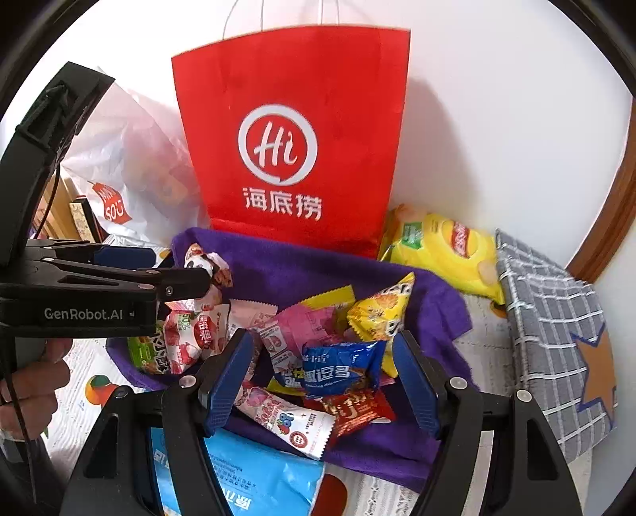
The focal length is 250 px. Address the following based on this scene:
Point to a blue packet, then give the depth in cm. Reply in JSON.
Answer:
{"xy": [338, 369], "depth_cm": 15.4}

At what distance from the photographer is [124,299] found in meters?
0.07

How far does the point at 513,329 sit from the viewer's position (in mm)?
209

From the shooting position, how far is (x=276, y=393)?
0.607 ft

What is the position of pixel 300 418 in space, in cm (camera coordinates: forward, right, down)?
(14.2, -1.5, 10.0)

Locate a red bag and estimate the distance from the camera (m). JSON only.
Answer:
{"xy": [294, 139], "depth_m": 0.197}

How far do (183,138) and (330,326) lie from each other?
13.80 inches

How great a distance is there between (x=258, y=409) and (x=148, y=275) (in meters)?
0.12

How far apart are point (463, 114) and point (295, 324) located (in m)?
0.32

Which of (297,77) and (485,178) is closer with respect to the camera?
(297,77)

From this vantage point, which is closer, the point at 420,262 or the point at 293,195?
the point at 293,195

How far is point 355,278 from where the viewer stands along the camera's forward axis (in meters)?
0.28

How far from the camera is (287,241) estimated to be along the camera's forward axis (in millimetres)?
290

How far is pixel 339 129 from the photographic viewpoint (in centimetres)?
17.9

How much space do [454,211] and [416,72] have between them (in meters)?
0.21

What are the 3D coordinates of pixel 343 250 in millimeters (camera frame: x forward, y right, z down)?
(276, 23, -22)

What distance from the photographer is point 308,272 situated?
29.1 centimetres

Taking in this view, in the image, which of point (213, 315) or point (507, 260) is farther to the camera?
point (507, 260)

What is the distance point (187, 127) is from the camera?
8.00 inches
